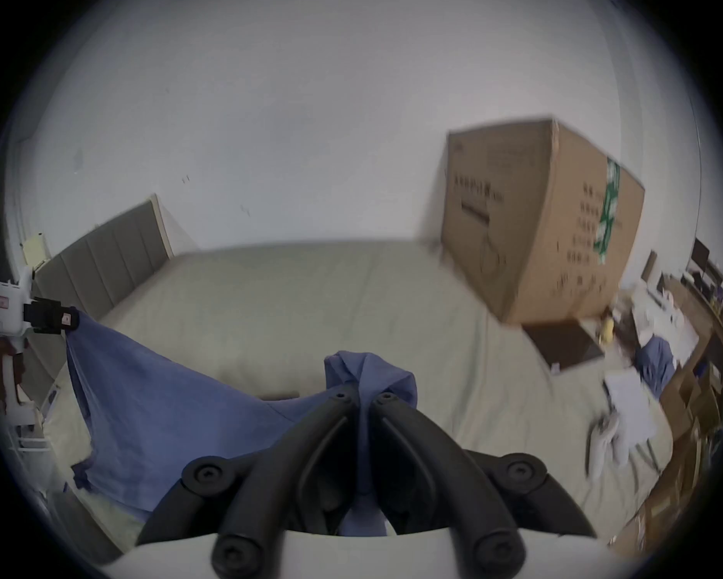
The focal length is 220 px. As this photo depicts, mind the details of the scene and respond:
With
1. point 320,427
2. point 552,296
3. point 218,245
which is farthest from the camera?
point 218,245

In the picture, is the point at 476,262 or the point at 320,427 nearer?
the point at 320,427

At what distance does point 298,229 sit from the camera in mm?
979

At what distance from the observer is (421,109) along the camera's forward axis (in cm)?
68.9

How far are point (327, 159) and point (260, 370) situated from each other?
827mm

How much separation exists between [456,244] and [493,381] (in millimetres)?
588

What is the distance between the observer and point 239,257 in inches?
34.24

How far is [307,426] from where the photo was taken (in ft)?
0.224

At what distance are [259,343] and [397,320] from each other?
32.6cm

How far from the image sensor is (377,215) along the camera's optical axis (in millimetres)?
953

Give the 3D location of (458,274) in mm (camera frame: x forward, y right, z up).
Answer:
(718, 339, 54)

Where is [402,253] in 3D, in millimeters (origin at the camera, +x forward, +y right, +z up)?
(850, 163, 140)

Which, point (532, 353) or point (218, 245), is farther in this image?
point (218, 245)

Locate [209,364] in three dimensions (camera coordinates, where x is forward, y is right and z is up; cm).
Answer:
(38.8, -33.2, -16.1)

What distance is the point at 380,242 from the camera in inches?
37.55

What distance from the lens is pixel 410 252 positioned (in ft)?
2.815

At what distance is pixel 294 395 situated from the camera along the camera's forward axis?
0.347 metres

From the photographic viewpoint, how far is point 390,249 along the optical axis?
2.922 feet

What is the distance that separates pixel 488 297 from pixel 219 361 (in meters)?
0.709

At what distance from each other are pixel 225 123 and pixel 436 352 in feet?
3.922

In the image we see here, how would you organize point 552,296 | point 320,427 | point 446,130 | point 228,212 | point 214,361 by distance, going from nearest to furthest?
point 320,427
point 214,361
point 552,296
point 446,130
point 228,212

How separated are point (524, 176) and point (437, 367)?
46.3 centimetres

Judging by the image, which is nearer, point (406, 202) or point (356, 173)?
point (356, 173)
